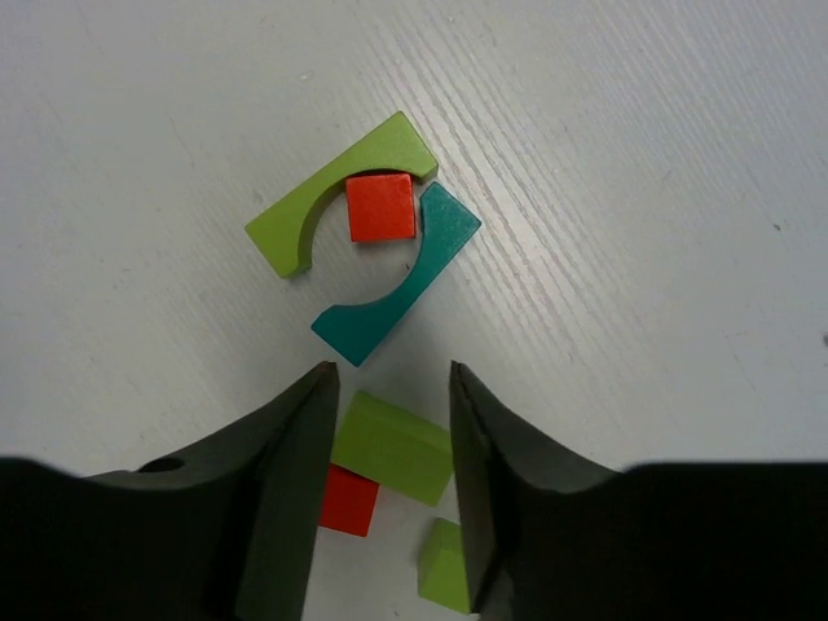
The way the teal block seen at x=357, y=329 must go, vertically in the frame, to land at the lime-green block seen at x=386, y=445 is down.
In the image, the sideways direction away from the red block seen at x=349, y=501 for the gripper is right.
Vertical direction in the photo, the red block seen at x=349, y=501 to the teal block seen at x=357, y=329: up.
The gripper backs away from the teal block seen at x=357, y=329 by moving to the right.
